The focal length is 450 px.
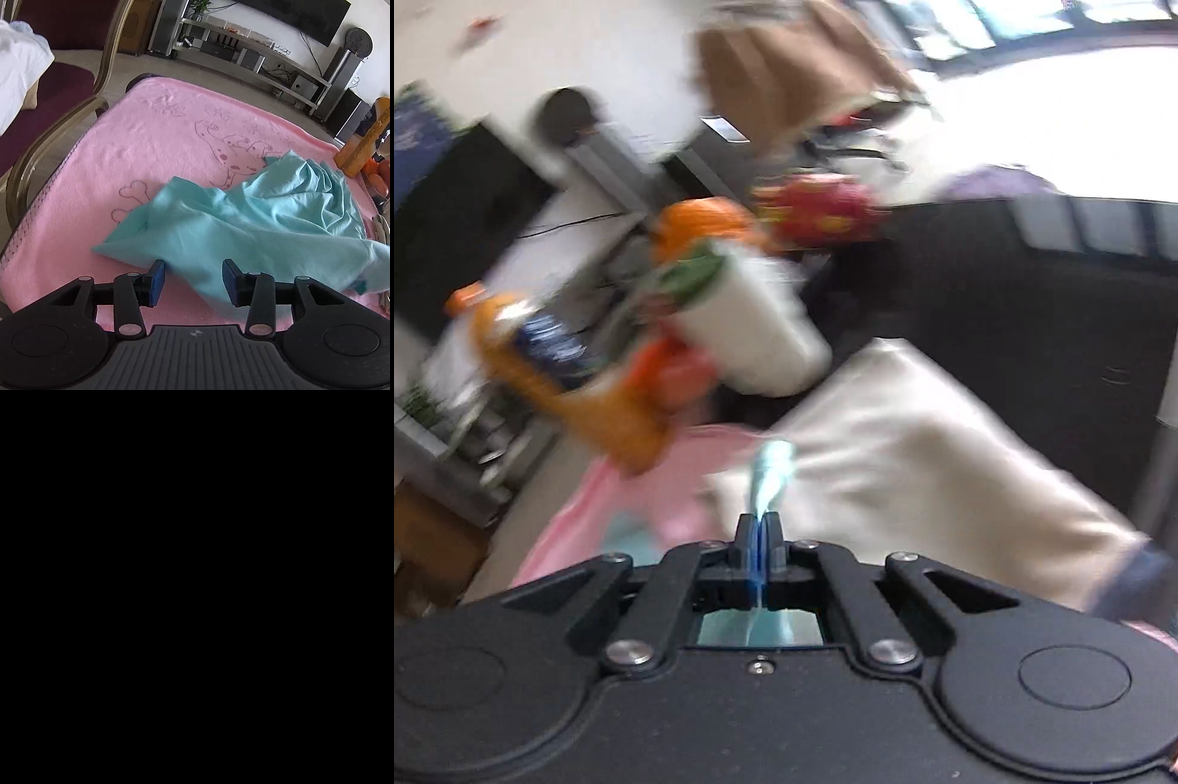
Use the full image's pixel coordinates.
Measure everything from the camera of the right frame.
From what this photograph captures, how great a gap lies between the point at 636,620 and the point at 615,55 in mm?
2671

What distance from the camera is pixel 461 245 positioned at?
5.432ft

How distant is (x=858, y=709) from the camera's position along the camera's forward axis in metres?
0.04

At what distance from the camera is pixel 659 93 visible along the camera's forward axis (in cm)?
197.5

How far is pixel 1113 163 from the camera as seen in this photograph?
25.7cm

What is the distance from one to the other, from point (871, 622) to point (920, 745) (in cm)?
2.6

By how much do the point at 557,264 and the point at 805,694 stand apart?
2.37 metres

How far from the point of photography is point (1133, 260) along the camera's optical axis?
0.703 ft

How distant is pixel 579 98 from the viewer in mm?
1778

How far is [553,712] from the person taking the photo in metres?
0.04

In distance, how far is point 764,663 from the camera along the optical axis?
2.12 inches

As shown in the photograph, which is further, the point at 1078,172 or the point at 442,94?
the point at 442,94

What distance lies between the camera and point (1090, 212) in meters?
0.26

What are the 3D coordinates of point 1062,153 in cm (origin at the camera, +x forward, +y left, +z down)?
(30.1, -24.5, -21.3)

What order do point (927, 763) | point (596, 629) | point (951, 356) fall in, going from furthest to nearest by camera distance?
point (951, 356) > point (596, 629) > point (927, 763)

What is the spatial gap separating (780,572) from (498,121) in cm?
252.4

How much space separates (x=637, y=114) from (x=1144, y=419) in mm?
2496

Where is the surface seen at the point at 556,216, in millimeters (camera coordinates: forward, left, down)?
(1971, 1155, -911)

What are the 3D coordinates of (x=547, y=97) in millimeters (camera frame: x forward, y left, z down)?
(1698, 1184, -1532)

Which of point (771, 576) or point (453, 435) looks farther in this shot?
point (453, 435)

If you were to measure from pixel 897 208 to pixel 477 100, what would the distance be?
2375 millimetres

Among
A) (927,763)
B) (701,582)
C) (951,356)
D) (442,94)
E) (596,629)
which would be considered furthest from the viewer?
(442,94)

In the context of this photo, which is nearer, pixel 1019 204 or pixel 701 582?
pixel 701 582
